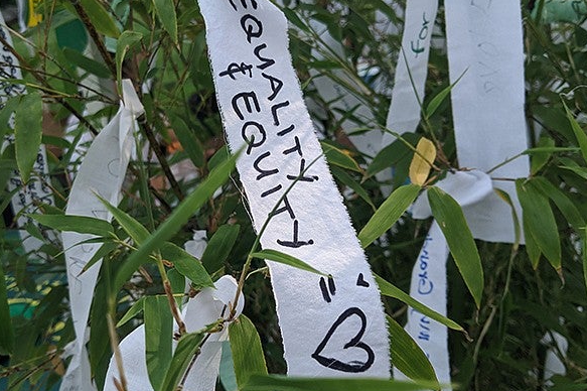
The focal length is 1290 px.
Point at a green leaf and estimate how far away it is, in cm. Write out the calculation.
Location: (174, 220)
Opposite edges: (114, 280), (238, 154)
Size in the image = sqrt((238 - 114)^2 + (280 - 154)^2) = 177 px
Physical size ≈ 7.6 cm
Distance = focal length * physical size / size in the image = 1290 * 7.6 / 177 = 55.4 cm
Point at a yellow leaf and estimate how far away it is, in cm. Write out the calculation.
Location: (422, 161)
Opposite edges: (416, 183), (428, 139)
Size in the image = sqrt((428 - 416)^2 + (183 - 139)^2) = 46 px
Physical size ≈ 2.9 cm
Distance = focal length * physical size / size in the image = 1290 * 2.9 / 46 = 81.3 cm
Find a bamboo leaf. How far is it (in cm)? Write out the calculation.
Location: (458, 240)
Opposite edges: (435, 186), (479, 305)
Size in the image = sqrt((479 - 435)^2 + (305 - 186)^2) = 127 px
Physical size ≈ 7.4 cm
Distance = focal length * physical size / size in the image = 1290 * 7.4 / 127 = 75.2 cm
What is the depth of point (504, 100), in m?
0.864
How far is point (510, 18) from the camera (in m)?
0.854
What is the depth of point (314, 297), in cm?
63.8
